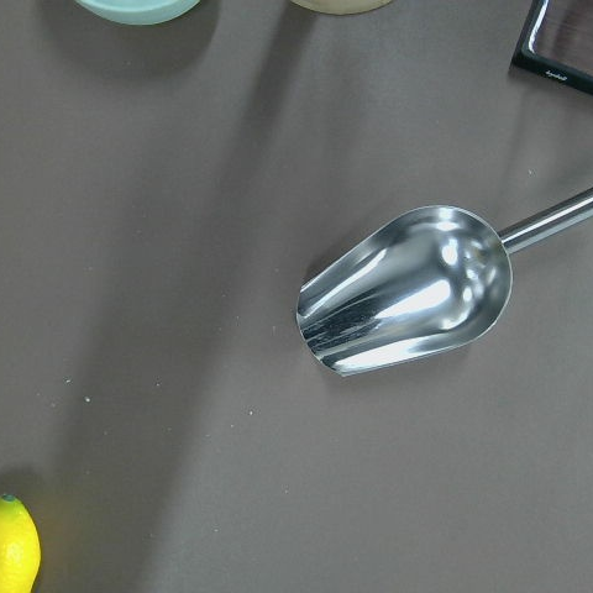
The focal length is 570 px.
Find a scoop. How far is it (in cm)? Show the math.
Location: (404, 290)
Opposite edges: (442, 205), (498, 318)
Size in the image = sqrt((498 - 442)**2 + (318 - 205)**2) = 126 px
Actual size ~ 8.5 cm
Distance from the camera = focal length * actual size / size in the image = 570 * 8.5 / 126 = 38.5 cm
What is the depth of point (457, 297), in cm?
39.4
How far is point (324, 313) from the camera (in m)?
0.404
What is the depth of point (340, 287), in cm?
40.0
